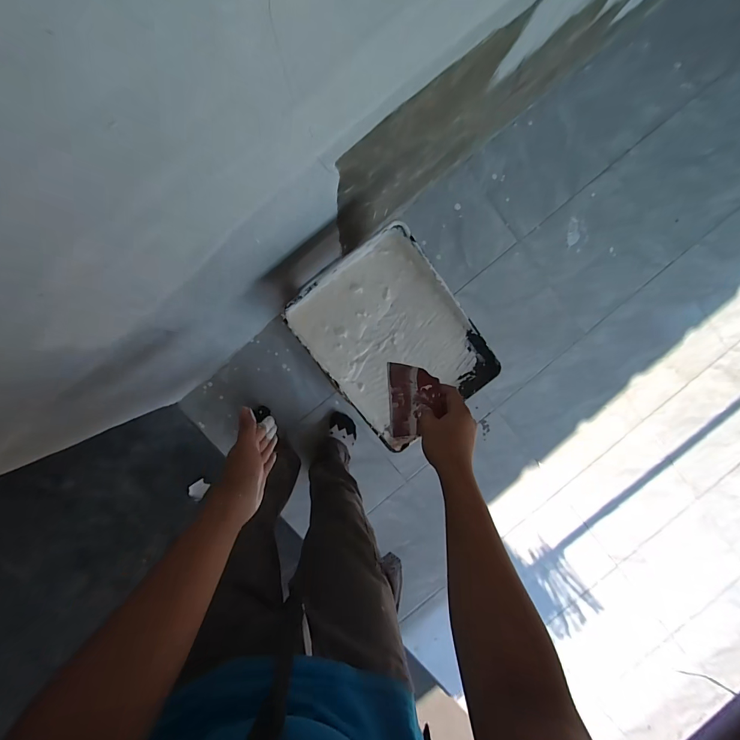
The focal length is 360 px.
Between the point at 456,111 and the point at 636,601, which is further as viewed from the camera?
the point at 636,601

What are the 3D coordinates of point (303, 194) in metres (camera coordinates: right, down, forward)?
(-0.085, -0.225, 0.459)

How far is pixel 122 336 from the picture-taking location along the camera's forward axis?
1.398ft

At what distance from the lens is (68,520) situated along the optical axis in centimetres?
119.8

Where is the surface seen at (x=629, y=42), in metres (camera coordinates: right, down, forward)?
(0.777, -0.981, 1.068)

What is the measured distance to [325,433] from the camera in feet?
3.76

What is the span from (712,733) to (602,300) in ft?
5.34

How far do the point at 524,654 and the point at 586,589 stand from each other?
1278 millimetres

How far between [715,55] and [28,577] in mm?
2805

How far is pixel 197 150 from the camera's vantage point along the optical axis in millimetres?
252

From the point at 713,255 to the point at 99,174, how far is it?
167.1 centimetres

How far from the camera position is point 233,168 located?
301 millimetres

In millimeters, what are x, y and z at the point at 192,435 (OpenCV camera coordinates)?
(-583, 215, 1169)

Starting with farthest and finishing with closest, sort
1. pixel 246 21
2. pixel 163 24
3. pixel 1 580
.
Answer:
pixel 1 580 > pixel 246 21 > pixel 163 24

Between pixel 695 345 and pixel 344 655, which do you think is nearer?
pixel 344 655

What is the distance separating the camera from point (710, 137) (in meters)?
1.12

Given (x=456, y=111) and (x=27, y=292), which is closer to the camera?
(x=27, y=292)

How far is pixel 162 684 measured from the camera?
0.31 meters

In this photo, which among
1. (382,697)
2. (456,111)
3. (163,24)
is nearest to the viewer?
(163,24)

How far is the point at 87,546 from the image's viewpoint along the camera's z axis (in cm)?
123.0

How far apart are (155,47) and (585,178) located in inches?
52.76

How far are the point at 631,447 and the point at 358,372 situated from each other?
1.14 metres

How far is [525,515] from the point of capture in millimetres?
1270
